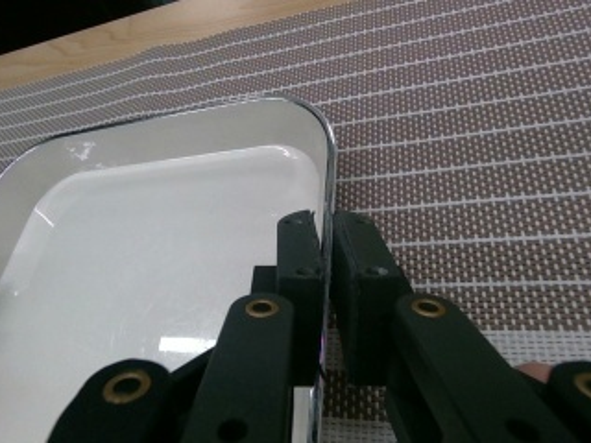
- the spot at pixel 398,69 distance from viewpoint: 0.158 meters.
- the spot at pixel 543,67 distance from viewpoint: 0.137 meters.
- the spot at pixel 440,213 distance from viewpoint: 0.123 meters.
- the spot at pixel 102,63 distance from viewpoint: 0.240 meters.
- the spot at pixel 205,290 distance from viewpoint: 0.121 meters.
